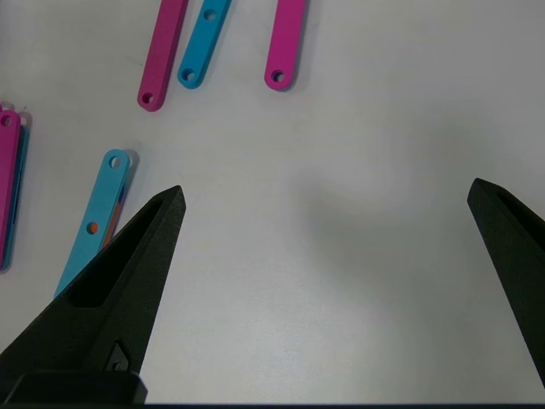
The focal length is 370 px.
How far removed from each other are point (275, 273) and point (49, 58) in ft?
0.855

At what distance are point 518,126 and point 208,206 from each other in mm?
217

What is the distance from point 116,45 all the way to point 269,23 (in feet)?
0.416

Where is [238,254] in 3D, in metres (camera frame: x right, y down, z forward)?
(-0.023, 0.034, 0.257)

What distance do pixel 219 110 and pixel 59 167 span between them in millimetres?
135

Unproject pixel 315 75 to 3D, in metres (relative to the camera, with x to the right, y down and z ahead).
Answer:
(0.031, -0.094, 0.268)

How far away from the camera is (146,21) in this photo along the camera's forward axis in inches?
12.05

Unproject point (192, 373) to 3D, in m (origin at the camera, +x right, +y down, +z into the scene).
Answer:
(-0.053, 0.113, 0.249)

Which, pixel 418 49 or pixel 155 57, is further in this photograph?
pixel 155 57

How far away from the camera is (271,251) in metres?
0.252

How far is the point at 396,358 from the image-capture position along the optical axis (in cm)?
22.3

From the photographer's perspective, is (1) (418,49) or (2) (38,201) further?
(2) (38,201)

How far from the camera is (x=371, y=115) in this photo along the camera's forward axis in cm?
25.4

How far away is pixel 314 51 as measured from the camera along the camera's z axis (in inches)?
10.67

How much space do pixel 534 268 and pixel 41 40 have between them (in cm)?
38.4

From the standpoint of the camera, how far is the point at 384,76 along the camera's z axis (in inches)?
10.11

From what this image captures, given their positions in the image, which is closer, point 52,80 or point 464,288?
point 464,288

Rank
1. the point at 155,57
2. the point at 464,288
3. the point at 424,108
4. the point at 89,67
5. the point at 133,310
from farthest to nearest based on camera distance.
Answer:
the point at 89,67, the point at 155,57, the point at 424,108, the point at 464,288, the point at 133,310

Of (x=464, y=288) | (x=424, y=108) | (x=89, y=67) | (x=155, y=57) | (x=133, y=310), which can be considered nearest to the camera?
(x=133, y=310)

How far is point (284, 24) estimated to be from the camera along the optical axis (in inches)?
10.47

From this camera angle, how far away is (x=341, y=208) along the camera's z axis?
24.7 cm

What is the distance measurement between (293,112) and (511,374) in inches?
8.59

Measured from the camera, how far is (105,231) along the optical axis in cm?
27.1
